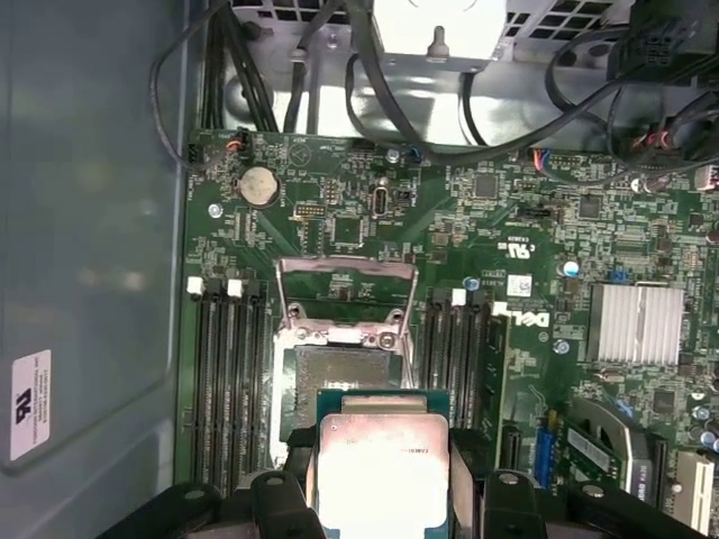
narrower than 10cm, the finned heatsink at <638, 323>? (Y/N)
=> Y
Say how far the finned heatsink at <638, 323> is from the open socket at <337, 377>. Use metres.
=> 0.165m
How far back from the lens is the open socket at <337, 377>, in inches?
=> 9.6in
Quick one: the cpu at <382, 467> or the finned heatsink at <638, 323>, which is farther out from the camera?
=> the finned heatsink
